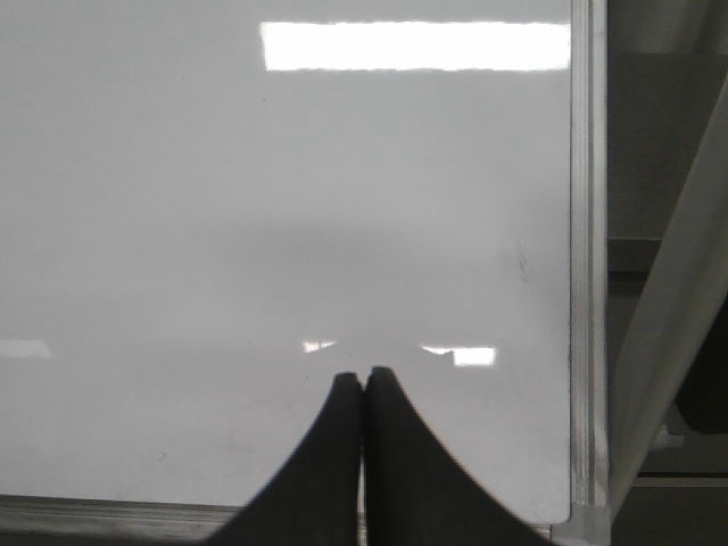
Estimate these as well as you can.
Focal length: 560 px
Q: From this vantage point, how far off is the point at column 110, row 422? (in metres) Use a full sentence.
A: The range from the camera to the point at column 110, row 422 is 0.311 m.
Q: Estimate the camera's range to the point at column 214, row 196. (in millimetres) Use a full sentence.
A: The point at column 214, row 196 is at a depth of 322 mm.
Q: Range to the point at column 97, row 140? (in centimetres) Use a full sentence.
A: The point at column 97, row 140 has a depth from the camera of 32.4 cm.
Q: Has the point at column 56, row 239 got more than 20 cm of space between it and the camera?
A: Yep
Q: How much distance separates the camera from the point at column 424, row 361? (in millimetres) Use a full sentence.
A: From the viewpoint of this photo, the point at column 424, row 361 is 314 mm away.
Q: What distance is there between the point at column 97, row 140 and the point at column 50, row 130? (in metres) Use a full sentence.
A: From the point at column 97, row 140 to the point at column 50, row 130 it is 0.028 m.
